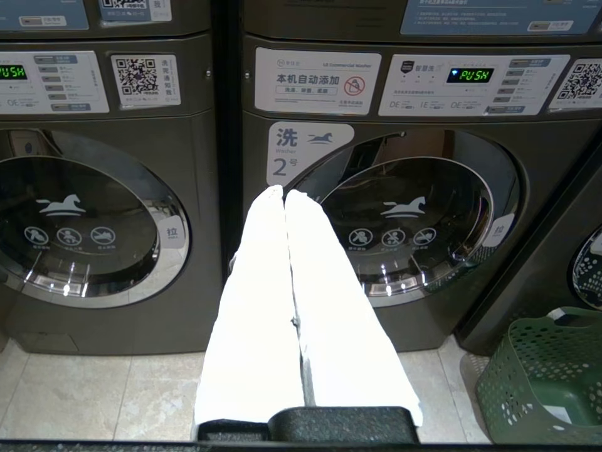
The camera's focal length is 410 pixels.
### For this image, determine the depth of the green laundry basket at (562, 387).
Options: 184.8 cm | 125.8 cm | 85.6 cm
125.8 cm

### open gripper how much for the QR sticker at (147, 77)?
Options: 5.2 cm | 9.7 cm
9.7 cm

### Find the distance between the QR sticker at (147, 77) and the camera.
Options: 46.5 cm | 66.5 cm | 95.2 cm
66.5 cm

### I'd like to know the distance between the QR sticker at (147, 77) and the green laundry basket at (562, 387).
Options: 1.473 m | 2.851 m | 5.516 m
1.473 m

